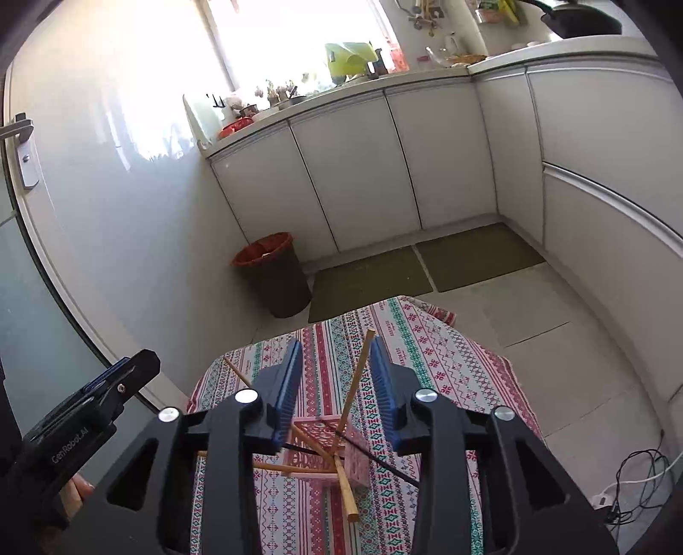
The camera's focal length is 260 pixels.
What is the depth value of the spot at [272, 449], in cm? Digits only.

6.4

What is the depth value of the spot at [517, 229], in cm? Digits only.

96.0

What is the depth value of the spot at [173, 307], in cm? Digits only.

66.4

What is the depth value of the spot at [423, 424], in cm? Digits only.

6.9

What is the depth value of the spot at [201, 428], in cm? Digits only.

6.3

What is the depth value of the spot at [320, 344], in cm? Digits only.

50.5

